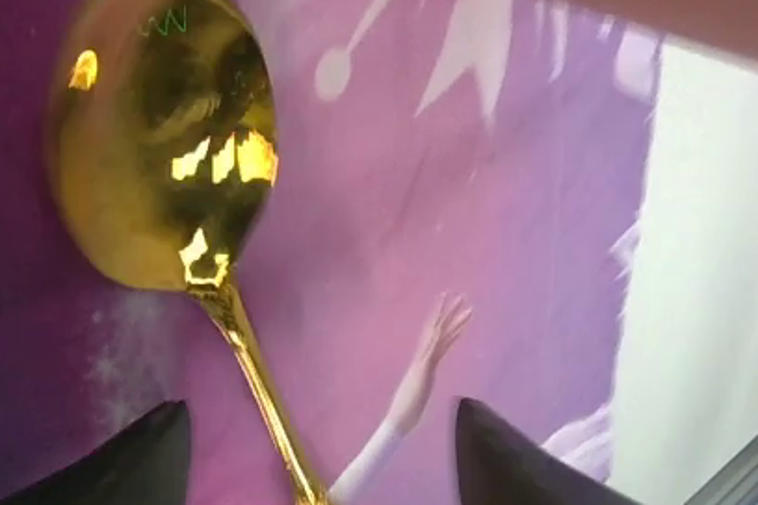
1. Which way to the gold spoon at (x=197, y=192) from the tool tip, left or right? Answer in JSON.
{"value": "left"}
2. How much reach is still needed along the approach axis to get level with the gold spoon at (x=197, y=192)? [centimeters] Answer in JSON.
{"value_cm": 1.3}
